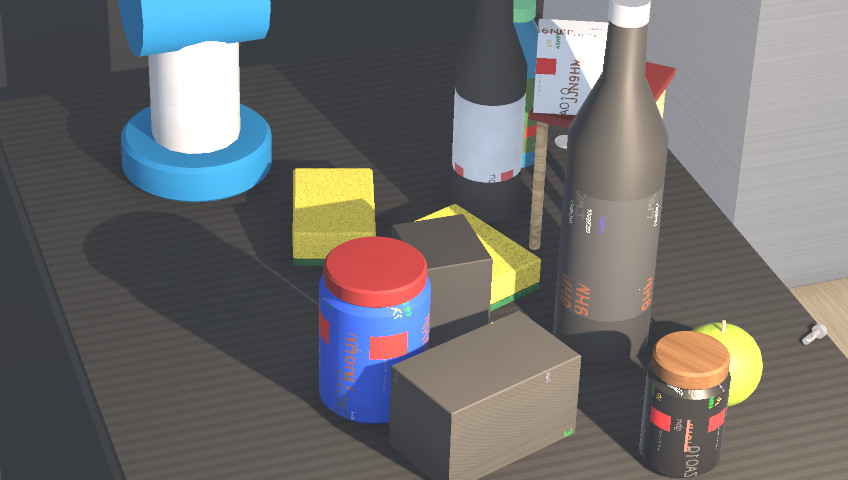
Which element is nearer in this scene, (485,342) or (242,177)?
(485,342)

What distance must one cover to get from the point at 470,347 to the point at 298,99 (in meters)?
0.52

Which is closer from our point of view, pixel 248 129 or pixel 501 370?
pixel 501 370

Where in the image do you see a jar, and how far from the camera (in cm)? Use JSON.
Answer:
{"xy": [685, 404], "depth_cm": 156.9}

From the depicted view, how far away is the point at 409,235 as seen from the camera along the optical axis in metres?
1.70

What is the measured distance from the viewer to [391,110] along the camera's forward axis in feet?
6.74

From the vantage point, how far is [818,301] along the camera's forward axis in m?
3.07

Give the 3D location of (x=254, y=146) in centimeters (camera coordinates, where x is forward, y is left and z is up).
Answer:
(192.4, 14.8, 8.2)

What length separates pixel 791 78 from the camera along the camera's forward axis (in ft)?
9.48

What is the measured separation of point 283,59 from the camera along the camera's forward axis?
2.21 meters

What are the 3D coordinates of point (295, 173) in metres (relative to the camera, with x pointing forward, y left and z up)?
(1.893, 0.111, 0.057)

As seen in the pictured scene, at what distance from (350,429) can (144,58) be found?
640mm

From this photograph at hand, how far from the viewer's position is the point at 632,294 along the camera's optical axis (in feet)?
5.58

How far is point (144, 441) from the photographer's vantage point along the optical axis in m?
1.63

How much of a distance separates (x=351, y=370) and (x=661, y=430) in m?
0.23

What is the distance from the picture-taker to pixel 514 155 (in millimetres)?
1872

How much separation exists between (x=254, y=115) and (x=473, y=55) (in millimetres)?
246

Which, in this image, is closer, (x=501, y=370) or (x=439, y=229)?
(x=501, y=370)

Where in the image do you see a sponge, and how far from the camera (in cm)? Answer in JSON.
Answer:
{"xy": [330, 210], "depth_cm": 184.5}
